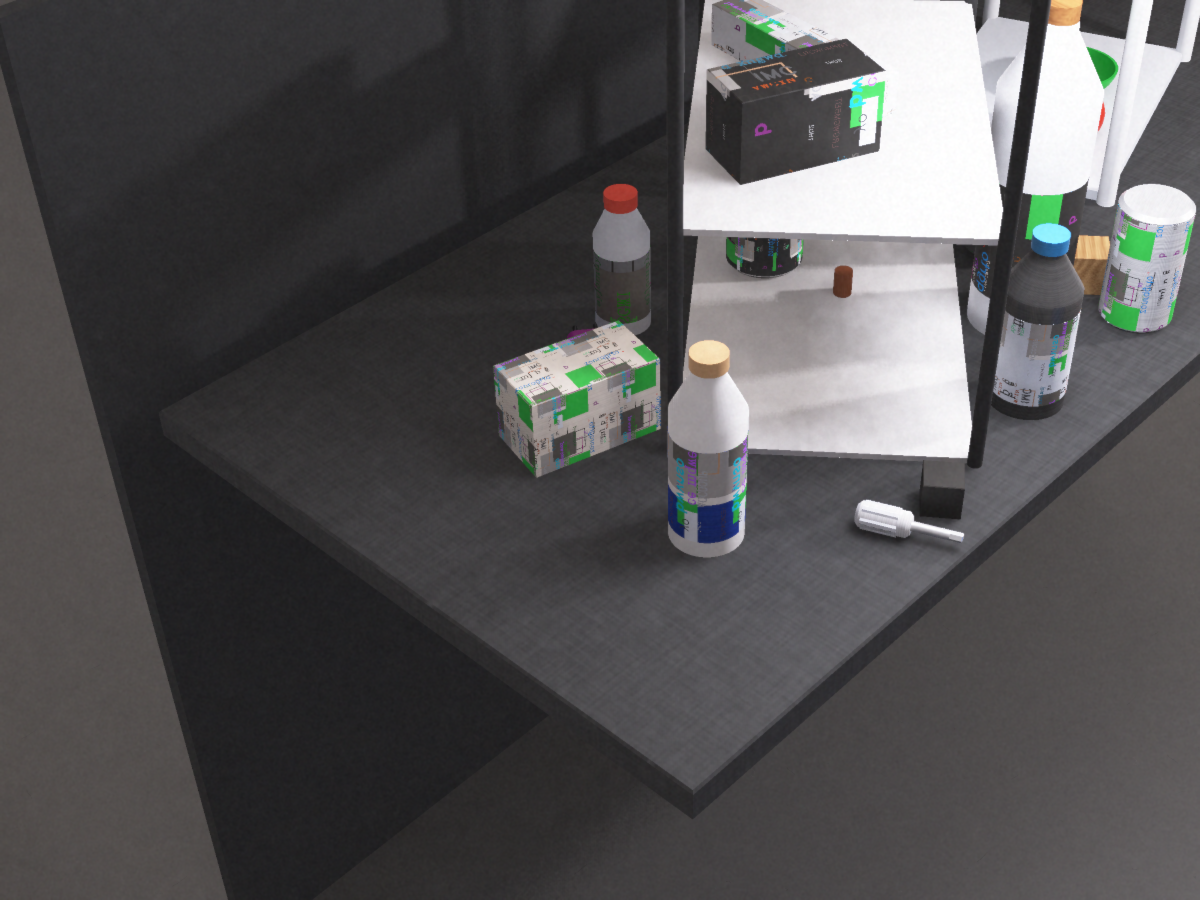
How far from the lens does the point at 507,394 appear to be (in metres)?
1.405

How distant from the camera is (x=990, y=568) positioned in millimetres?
2588

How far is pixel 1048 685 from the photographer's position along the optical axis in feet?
7.874

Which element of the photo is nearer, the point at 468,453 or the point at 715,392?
the point at 715,392

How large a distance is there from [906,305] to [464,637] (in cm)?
56.3

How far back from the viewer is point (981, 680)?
2411mm

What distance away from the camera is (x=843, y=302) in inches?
62.65

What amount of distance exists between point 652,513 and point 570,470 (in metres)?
0.088

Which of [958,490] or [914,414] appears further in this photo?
[914,414]

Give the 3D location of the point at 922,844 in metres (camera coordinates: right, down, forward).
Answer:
(0.416, 0.509, 2.193)

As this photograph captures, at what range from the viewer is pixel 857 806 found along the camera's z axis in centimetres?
224.3

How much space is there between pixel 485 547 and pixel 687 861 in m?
0.968

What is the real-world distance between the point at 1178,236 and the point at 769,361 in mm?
371

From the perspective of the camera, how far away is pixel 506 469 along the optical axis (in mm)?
1424

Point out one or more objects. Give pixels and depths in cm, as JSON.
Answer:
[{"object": "box", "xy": [794, 110], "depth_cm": 132.4}]

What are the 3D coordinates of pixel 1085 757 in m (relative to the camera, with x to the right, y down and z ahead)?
(0.656, 0.416, 2.297)

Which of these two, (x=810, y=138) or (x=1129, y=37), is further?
(x=1129, y=37)

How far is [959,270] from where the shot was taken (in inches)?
64.49
